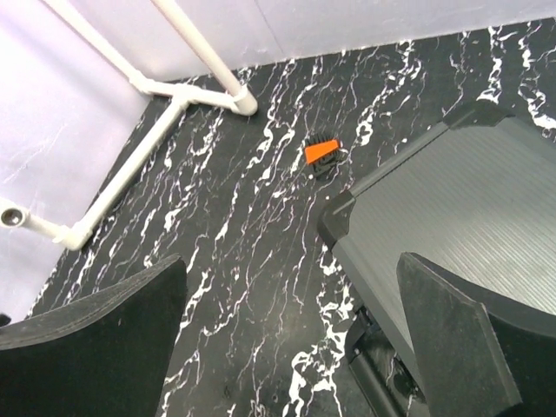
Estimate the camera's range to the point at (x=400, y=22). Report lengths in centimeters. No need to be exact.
56 centimeters

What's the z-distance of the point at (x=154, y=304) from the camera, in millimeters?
115 millimeters

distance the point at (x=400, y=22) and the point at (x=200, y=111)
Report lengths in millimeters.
408 millimeters

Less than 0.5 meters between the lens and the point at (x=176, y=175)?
nope

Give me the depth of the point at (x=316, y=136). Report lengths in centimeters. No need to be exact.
57 centimeters

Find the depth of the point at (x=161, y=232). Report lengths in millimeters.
639 millimeters

